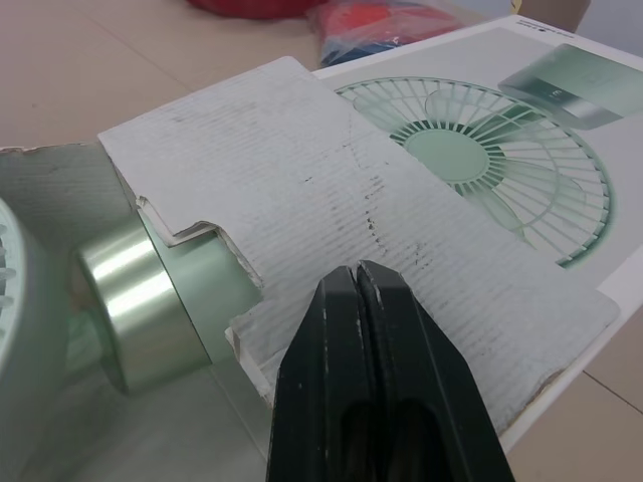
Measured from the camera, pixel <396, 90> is 0.170 meters away.
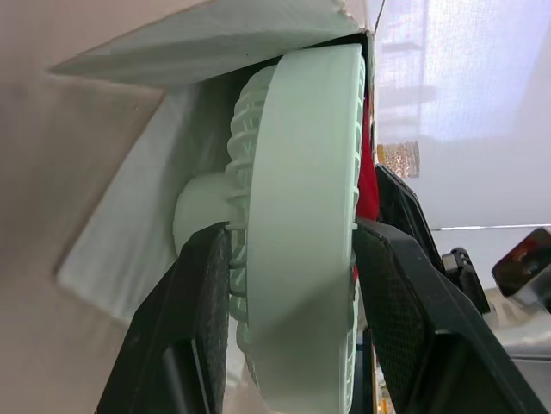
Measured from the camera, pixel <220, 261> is 0.077 meters away.
